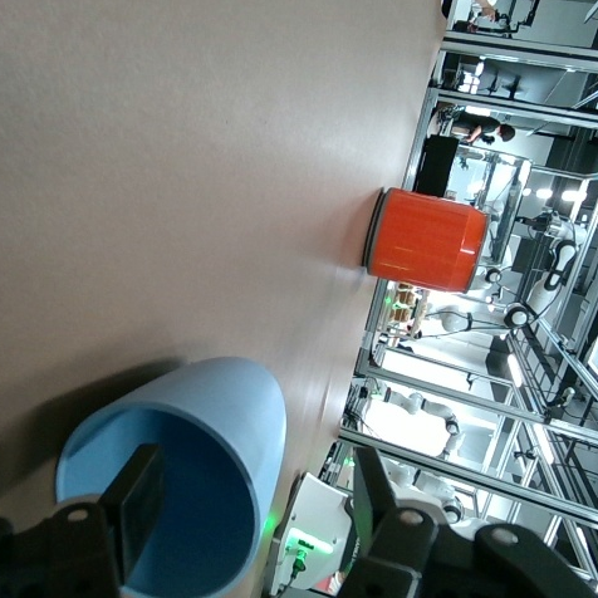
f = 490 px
to point at the light-blue cup @ 214,412 how must the gripper move in left right and up down
Answer in m. No need to be exact. Number only. Positive means right and up. -0.02, +0.02
